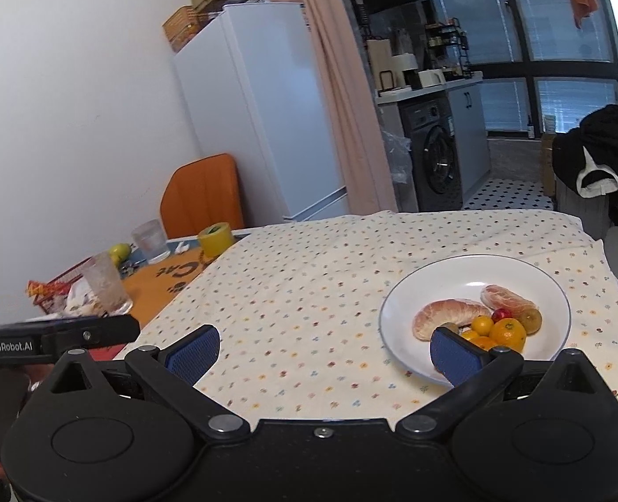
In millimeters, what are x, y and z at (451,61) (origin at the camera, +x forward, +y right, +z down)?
(2303, 1212, -1641)

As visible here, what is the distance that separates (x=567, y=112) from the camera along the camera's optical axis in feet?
6.070

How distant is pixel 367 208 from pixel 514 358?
1.410 metres

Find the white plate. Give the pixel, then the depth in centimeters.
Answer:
[535,276], 31.8 centimeters

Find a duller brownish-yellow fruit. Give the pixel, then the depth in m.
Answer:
[530,320], 0.275 m

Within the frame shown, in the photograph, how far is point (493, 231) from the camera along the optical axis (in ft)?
1.612

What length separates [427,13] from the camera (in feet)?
7.384

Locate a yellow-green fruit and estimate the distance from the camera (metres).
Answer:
(118, 251), 0.897 metres

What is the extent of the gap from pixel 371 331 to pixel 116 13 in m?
1.710

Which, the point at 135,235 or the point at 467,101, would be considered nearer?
the point at 135,235

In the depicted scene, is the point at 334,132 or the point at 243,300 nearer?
the point at 243,300

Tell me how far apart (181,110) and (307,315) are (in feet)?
4.507

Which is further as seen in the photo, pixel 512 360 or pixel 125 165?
pixel 125 165

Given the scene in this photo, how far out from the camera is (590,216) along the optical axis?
0.885m

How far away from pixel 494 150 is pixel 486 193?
47.1 centimetres

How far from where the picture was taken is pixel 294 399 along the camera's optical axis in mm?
320

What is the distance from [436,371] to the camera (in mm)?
282

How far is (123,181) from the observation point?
129.0 centimetres

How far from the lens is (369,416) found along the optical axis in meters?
0.273

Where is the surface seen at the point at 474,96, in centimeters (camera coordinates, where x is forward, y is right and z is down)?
(217.0, 130.3, -122.8)
